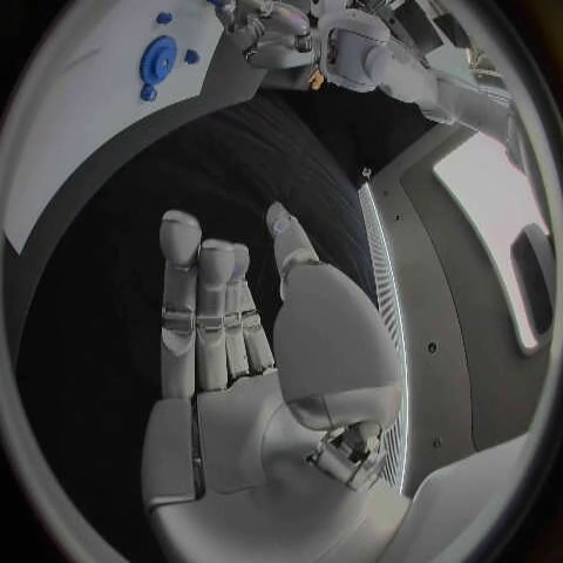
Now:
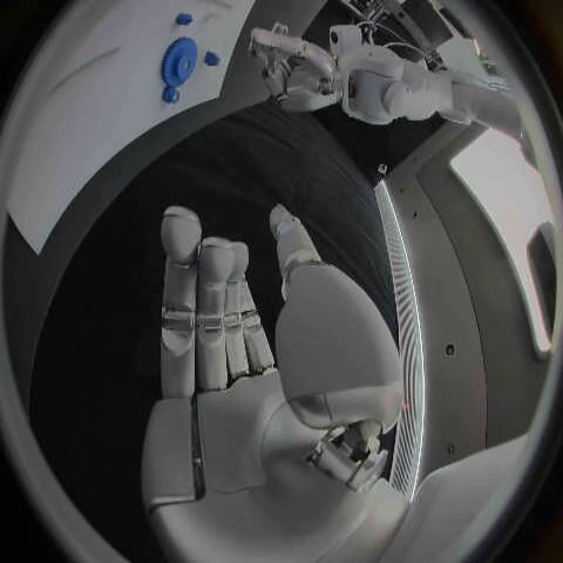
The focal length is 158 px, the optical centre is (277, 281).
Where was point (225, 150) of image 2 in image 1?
[208, 149]
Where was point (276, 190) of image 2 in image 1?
[260, 191]
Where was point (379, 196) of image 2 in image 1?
[362, 199]
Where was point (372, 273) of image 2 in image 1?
[354, 275]
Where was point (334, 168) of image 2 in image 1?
[319, 170]
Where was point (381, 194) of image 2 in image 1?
[365, 196]
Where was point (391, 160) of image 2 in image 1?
[375, 163]
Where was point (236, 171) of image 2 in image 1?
[218, 171]
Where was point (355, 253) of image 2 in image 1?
[338, 255]
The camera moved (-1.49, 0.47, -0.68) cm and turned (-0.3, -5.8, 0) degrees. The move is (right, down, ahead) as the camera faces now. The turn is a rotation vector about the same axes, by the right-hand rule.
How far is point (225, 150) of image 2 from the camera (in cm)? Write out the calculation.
Same point in image 1: (208, 149)
Lens distortion: too large to triangulate
Depth ≈ 84.0 cm
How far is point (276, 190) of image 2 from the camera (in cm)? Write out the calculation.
Same point in image 1: (260, 191)
Lens distortion: too large to triangulate
Depth ≈ 97.7 cm
